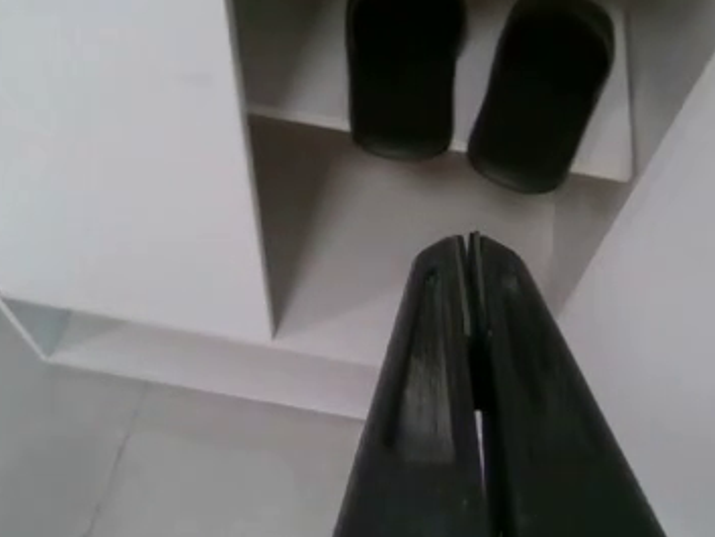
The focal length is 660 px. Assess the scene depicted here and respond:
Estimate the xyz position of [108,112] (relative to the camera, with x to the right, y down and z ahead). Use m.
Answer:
(-0.137, -0.086, 0.386)

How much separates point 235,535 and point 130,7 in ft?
1.971

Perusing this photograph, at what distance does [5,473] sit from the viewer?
0.825 metres

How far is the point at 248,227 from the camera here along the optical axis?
444mm

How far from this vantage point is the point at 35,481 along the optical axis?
0.815m

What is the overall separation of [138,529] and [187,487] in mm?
68

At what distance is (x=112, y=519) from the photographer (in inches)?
30.69

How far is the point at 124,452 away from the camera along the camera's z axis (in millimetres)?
808

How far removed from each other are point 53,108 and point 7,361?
61.7 cm

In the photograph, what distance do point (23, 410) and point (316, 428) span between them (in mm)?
376

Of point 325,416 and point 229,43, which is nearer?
point 229,43

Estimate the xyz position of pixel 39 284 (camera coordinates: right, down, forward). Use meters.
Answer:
(-0.245, 0.013, 0.538)

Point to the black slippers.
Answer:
[535,94]

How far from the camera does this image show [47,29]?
35.2 centimetres

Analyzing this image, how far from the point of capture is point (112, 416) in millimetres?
840

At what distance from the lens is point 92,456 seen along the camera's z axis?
0.814 m
